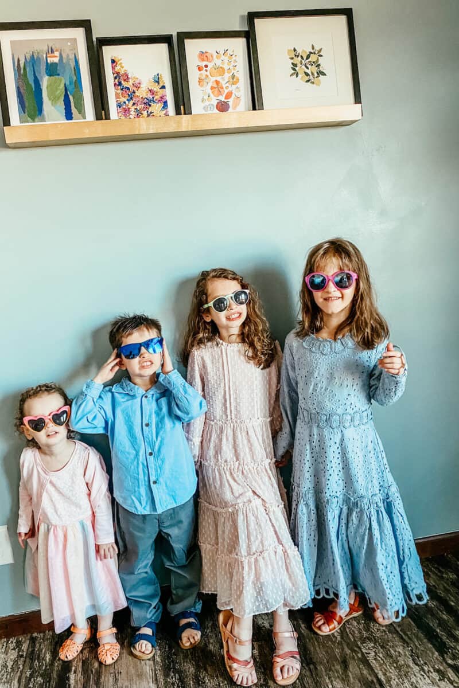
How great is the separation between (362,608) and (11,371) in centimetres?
139

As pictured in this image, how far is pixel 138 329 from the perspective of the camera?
65.8 inches

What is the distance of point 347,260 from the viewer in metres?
1.67

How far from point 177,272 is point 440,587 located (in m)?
1.40

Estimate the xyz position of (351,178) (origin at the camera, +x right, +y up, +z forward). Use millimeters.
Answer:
(399, 539, 1815)

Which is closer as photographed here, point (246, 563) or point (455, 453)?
point (246, 563)

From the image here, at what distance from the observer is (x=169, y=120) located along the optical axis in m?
1.62

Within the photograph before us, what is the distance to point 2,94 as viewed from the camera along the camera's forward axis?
159 cm

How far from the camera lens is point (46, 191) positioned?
1.68m

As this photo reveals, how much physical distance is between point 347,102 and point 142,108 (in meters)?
0.64

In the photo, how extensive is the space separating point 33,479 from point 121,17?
4.62ft

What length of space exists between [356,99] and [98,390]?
1.20 m

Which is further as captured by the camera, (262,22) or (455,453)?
(455,453)

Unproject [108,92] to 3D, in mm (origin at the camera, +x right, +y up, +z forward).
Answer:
(-355, 738, 1630)

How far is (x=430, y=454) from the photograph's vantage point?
6.62 feet

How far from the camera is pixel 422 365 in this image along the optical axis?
1.96 m

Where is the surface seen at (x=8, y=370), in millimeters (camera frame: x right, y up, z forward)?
(-696, -82, 1754)

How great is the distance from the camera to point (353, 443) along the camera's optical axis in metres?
1.70

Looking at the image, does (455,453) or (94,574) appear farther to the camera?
(455,453)

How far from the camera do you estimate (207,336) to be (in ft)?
5.78

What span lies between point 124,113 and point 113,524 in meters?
1.27
